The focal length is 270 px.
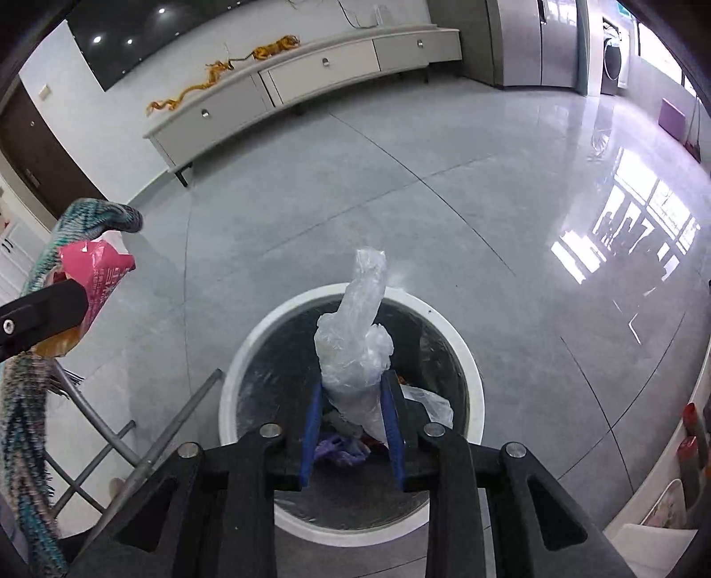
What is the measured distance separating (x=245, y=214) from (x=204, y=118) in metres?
0.716

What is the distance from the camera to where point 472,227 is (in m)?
0.608

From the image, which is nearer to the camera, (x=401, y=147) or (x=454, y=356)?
(x=454, y=356)

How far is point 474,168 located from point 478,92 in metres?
0.891

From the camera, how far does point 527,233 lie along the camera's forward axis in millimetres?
562

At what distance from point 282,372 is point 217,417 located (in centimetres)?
34.5

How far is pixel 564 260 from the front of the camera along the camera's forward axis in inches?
19.83

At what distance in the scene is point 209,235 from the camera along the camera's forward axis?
0.860 m

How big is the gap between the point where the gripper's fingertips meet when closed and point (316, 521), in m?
0.165

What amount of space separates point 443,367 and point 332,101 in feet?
5.369

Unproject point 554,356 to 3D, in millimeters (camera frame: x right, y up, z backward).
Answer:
(399, -91, -423)

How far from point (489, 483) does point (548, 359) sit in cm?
49.9

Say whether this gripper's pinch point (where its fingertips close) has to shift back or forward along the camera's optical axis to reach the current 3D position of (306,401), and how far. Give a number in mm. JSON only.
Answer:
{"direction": "back", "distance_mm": 29}

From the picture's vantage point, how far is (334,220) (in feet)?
2.374

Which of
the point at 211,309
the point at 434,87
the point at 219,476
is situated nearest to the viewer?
the point at 219,476

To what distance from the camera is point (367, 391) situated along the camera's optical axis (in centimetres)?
11.9

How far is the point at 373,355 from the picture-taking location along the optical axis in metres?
0.122

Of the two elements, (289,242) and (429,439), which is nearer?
(429,439)

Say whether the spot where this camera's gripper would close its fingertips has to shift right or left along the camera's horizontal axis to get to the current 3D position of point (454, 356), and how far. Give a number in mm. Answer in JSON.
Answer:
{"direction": "right", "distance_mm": 90}

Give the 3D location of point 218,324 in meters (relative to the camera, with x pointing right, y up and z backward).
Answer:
(-0.342, -0.037, -0.652)

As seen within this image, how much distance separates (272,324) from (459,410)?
0.205m

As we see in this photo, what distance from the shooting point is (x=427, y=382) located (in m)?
0.303

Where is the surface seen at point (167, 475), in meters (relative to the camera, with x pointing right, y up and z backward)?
(-0.051, -0.046, -0.053)

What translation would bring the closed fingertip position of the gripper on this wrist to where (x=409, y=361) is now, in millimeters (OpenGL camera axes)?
(69, -24, -186)

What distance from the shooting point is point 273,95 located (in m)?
1.017

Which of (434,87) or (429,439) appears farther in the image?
(434,87)

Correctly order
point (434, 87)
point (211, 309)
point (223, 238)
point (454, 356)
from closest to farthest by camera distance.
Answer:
point (454, 356)
point (211, 309)
point (223, 238)
point (434, 87)
